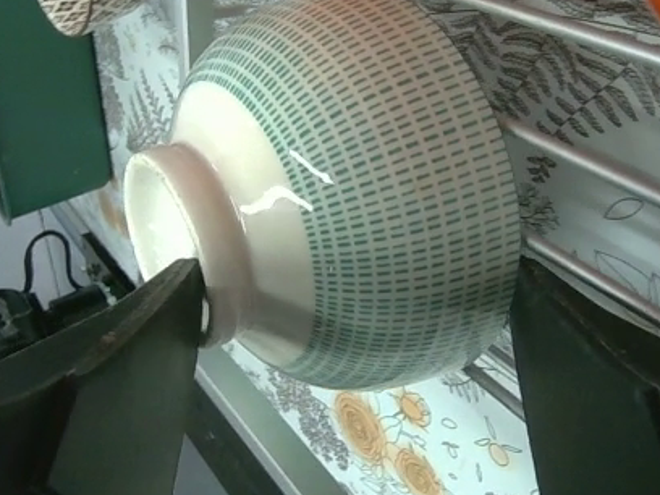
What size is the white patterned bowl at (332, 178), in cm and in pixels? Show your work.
Real size ≈ 8.9 cm
Opposite edges: (263, 11), (376, 387)
Apparent size = √((376 − 263)² + (387 − 11)²) = 393 px
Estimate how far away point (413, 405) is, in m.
0.276
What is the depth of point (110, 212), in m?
0.565
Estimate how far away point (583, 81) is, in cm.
16.9
